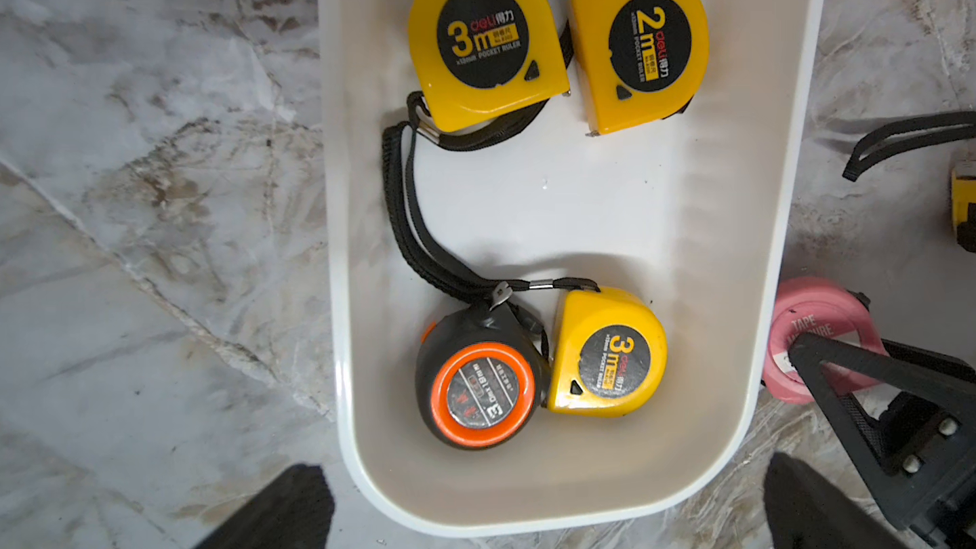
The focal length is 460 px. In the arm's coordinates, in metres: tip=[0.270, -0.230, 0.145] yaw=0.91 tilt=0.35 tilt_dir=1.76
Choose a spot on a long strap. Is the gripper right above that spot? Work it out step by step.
Long strap: pixel (878, 146)
Spot straight below the gripper: (486, 281)
Offset right in the image ≈ 0.217 m
Offset up in the image ≈ 0.057 m
Image right, in the arm's axes = (cos(yaw), sin(yaw)) = (cos(0.91), sin(0.91)) = (0.614, 0.790)
Image up, in the arm's axes = (-sin(yaw), cos(yaw)) = (-0.790, 0.614)
Move = offset right * image right + offset up * image up = 0.217 * (0.614, 0.790) + 0.057 * (-0.790, 0.614) = (0.088, 0.206) m
Goal = tip + move = (0.270, -0.230) + (0.088, 0.206) = (0.358, -0.024) m
Length of the move = sqrt(0.088^2 + 0.206^2) = 0.224 m
Lined up (within 0.02 m)? 0.224 >= 0.02, so no
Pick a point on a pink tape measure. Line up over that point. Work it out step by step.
Pink tape measure: pixel (819, 309)
Spot straight below the gripper: (486, 281)
Offset right in the image ≈ 0.175 m
Offset up in the image ≈ -0.023 m
Image right, in the arm's axes = (cos(yaw), sin(yaw)) = (cos(0.91), sin(0.91)) = (0.614, 0.790)
Image up, in the arm's axes = (-sin(yaw), cos(yaw)) = (-0.790, 0.614)
Move = offset right * image right + offset up * image up = 0.175 * (0.614, 0.790) + (-0.023) * (-0.790, 0.614) = (0.126, 0.124) m
Goal = tip + move = (0.270, -0.230) + (0.126, 0.124) = (0.396, -0.106) m
Length of the move = sqrt(0.126^2 + 0.124^2) = 0.177 m
Lined up to begin with (within 0.02 m)? 0.177 >= 0.02, so no
